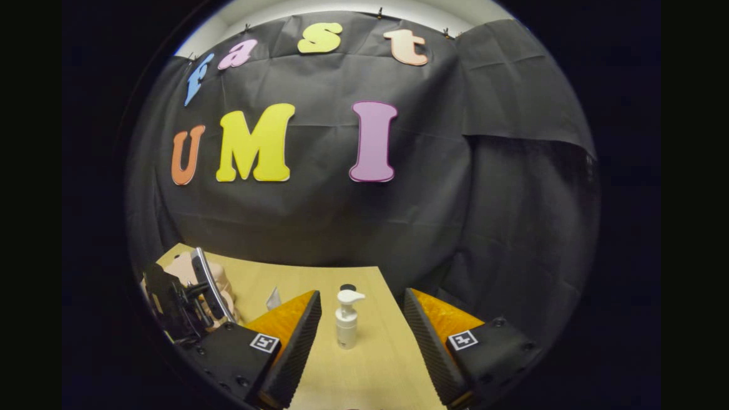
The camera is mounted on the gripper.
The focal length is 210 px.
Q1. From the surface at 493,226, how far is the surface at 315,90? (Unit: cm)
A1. I get 95.8 centimetres.

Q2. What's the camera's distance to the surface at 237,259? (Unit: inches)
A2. The camera is 27.9 inches from the surface at 237,259.

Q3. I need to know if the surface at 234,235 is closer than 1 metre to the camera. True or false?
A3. True

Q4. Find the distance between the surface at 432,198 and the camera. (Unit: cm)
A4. I'd say 78.7 centimetres.

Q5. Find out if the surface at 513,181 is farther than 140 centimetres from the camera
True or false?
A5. False

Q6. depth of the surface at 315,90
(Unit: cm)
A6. 60.5 centimetres from the camera.

